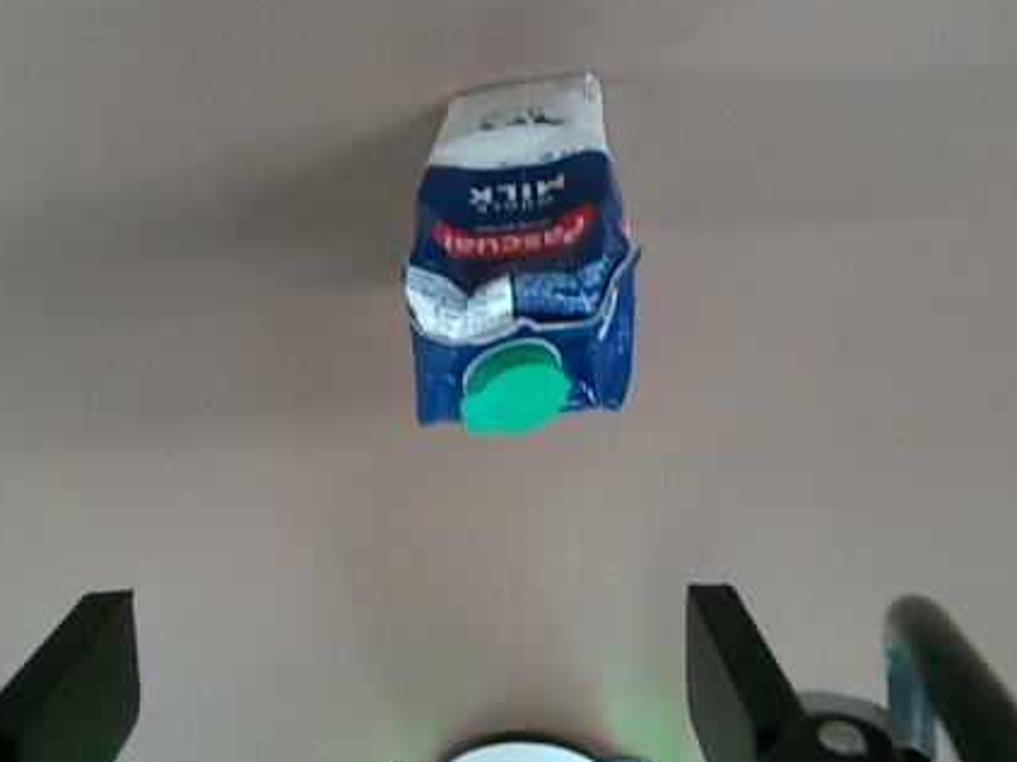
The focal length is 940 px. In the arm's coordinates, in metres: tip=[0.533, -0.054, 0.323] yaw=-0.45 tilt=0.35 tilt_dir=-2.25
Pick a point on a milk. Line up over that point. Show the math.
Milk: at (521, 285)
Where the gripper would land: (472, 234)
Gap right in the picture ≈ 0.017 m
Gap up in the picture ≈ -0.003 m
Picture right, in the arm's axes = (cos(yaw), sin(yaw)) = (cos(-0.45), sin(-0.45)) = (0.900, -0.435)
Picture up, in the arm's axes = (-sin(yaw), cos(yaw)) = (0.435, 0.900)
Move = gap right × picture right + gap up × picture up = 0.017 × (0.900, -0.435) + (-0.003) × (0.435, 0.900) = (0.014, -0.010) m
Goal = tip + move = (0.533, -0.054) + (0.014, -0.010) = (0.547, -0.064) m
Distance to move = √(0.014² + (-0.010)²) = 0.017 m
Lined up before the move (within 0.02 m)? 0.017 < 0.02, so yes
